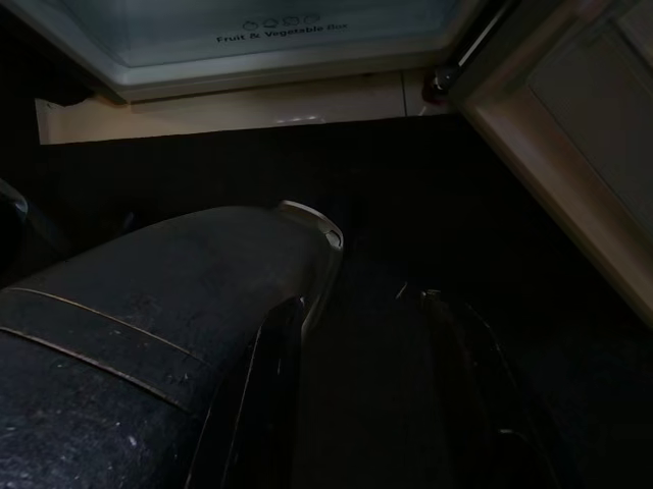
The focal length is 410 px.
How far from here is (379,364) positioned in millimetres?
603

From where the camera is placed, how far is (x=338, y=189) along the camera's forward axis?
0.616 m

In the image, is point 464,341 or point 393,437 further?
point 393,437

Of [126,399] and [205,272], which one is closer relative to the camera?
[126,399]

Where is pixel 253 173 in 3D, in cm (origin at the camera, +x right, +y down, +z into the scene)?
(-11.0, -10.0, 61.5)

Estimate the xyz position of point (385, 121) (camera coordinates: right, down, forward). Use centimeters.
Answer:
(8.6, -17.8, 61.7)

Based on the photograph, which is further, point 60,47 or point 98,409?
point 60,47

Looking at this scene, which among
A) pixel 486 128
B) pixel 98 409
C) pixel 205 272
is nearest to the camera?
pixel 98 409

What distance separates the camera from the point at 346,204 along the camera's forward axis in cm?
61.5

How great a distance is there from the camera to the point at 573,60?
0.270 metres

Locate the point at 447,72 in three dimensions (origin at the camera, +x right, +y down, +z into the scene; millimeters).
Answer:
(168, -235, 577)

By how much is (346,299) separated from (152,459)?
1.753ft

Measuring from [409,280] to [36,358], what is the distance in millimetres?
561

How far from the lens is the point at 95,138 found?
61.3cm

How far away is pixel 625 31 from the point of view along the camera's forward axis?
0.235 metres

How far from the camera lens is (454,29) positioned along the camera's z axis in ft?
1.653

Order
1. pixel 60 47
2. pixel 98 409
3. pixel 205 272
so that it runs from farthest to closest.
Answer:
1. pixel 60 47
2. pixel 205 272
3. pixel 98 409

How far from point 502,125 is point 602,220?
0.176 meters

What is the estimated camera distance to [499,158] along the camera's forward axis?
598 mm

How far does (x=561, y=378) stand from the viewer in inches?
23.43

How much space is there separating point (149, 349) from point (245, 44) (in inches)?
20.16

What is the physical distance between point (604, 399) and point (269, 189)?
57.2 centimetres
